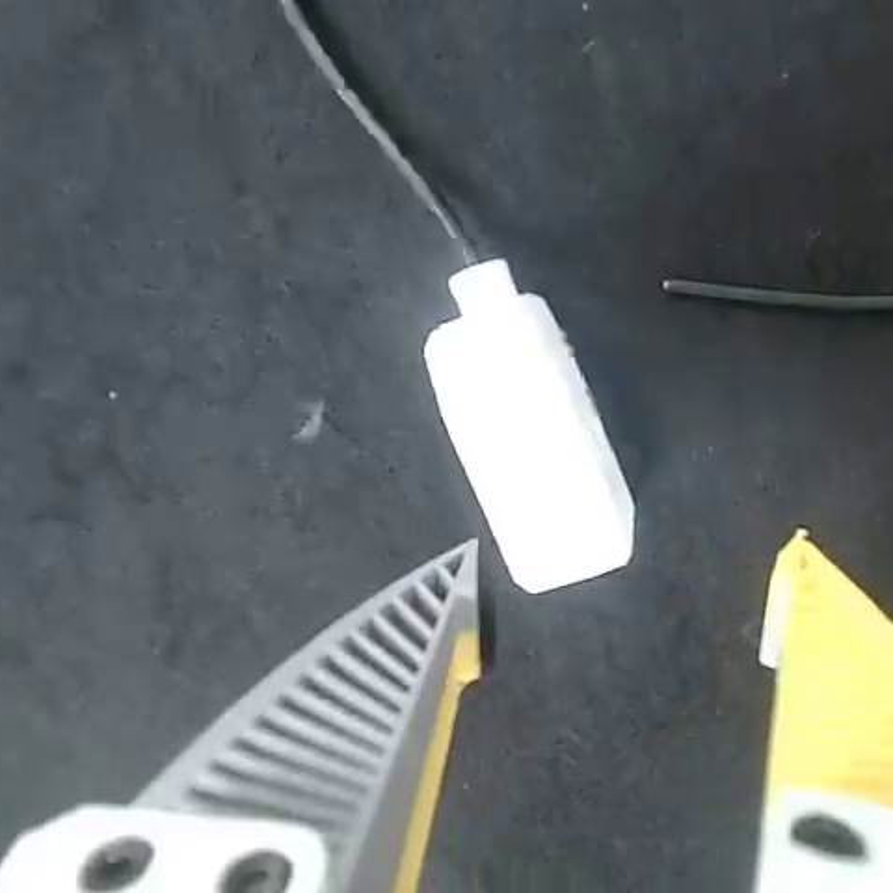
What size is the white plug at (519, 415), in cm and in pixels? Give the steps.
True span ≈ 5.6 cm
Opposite edges: (460, 272), (588, 580)
Apparent span = √((588 − 460)² + (580 − 272)²) = 334 px
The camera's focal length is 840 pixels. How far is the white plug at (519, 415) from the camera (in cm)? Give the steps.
Distance = focal length × true span / apparent span = 840 × 5.6 / 334 = 14.1 cm
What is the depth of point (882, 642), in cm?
10.3
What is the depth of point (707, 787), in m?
0.184
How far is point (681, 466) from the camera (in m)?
0.165
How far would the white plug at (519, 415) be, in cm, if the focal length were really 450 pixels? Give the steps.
Distance = focal length × true span / apparent span = 450 × 5.6 / 334 = 7.5 cm
